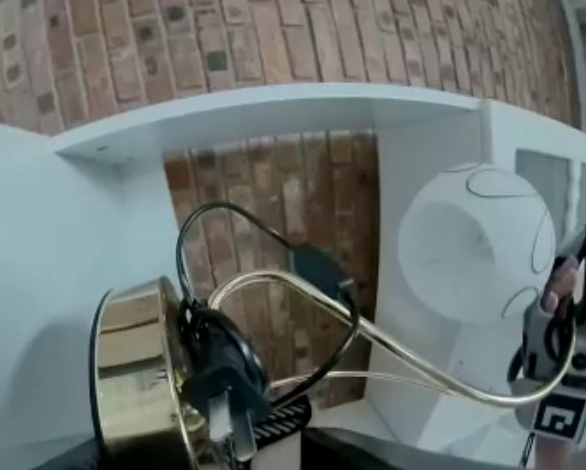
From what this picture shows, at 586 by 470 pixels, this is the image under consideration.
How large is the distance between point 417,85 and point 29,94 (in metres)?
0.882

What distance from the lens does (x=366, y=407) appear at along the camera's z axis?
674 mm

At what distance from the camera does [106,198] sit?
1.044ft

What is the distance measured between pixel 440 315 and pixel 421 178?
0.786 feet

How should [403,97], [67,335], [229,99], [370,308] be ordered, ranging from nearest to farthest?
[67,335]
[229,99]
[403,97]
[370,308]

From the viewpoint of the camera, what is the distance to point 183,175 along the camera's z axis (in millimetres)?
521

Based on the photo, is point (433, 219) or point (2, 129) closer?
point (2, 129)

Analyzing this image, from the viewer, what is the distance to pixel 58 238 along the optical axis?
178 millimetres

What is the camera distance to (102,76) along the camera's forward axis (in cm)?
42.8

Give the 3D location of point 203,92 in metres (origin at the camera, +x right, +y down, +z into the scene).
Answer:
(-0.163, -0.295, 0.506)

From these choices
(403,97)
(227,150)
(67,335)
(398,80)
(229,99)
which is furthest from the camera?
(398,80)

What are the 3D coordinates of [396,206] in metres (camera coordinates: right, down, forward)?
(0.210, -0.060, 0.561)

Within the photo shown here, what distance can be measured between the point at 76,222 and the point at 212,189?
341 mm

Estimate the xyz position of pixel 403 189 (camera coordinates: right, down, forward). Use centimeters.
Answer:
(21.3, -9.1, 53.2)

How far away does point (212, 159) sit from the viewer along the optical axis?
535mm

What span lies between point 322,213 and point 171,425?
1.981ft

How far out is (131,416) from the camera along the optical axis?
0.051 m

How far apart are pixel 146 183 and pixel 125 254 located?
0.139m

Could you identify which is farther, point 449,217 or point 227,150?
point 227,150

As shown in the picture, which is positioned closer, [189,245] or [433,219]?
[433,219]

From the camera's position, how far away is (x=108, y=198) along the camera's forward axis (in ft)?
1.068

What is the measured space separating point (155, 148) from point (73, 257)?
22.5 cm

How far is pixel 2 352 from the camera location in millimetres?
81
